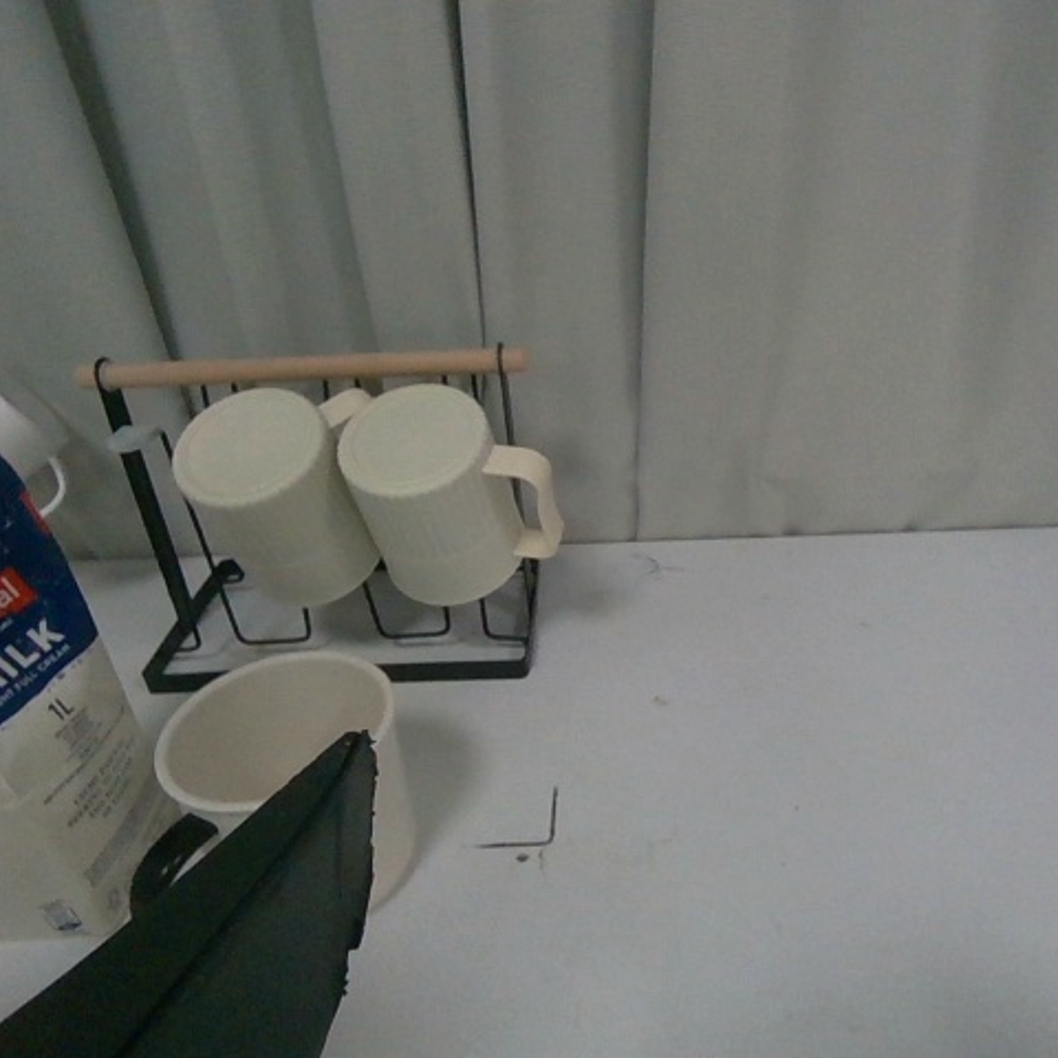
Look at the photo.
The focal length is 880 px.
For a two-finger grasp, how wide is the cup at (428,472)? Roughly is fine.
Around 87 mm.
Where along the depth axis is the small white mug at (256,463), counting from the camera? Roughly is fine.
Around 404 mm.
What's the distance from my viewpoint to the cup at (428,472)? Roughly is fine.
Around 403 mm.
